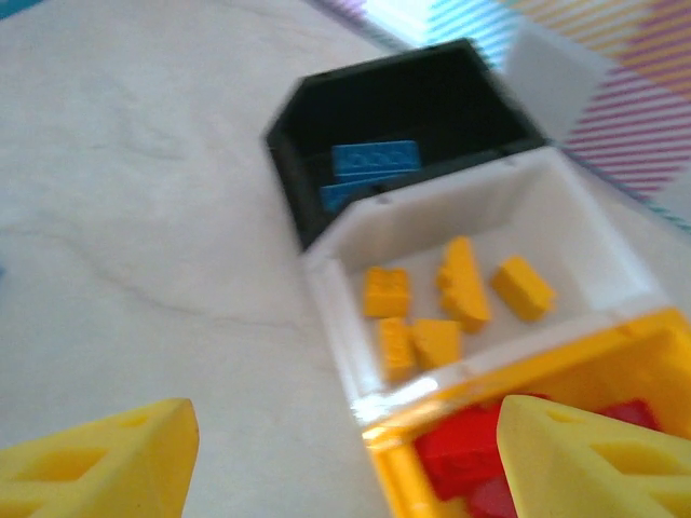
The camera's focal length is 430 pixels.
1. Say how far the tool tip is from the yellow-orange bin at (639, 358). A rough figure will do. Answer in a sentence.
The gap between the jaw tips and the yellow-orange bin at (639, 358) is about 23 centimeters.
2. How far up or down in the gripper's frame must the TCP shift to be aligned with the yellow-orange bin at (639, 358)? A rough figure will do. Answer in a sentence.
For the arm to point straight at the yellow-orange bin at (639, 358), its up/down shift in gripper coordinates is 8 centimeters down.
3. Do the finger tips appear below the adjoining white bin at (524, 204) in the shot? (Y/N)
Y.
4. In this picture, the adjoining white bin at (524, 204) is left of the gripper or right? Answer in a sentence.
To center on the adjoining white bin at (524, 204), the arm must translate right.
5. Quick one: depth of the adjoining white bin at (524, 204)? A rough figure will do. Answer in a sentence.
From where the picture was taken, the adjoining white bin at (524, 204) is about 31 centimeters away.
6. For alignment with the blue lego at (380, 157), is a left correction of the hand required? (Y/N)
N
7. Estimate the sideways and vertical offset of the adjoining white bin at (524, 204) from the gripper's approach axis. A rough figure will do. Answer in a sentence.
The in-plane displacement from the gripper axis to the adjoining white bin at (524, 204) amounts to 13 centimeters to the right and 3 centimeters down.
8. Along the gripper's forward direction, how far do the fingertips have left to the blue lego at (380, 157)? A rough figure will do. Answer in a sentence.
The remaining forward travel before the fingers are even with the blue lego at (380, 157) is 28 centimeters.
